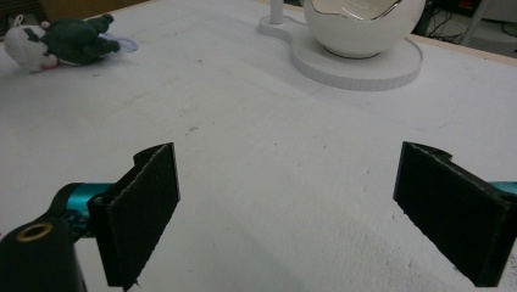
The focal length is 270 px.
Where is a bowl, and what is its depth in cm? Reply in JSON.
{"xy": [362, 28], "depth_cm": 27.5}
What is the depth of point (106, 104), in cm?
29.6
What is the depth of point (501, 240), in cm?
6.2
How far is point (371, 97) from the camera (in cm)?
28.6
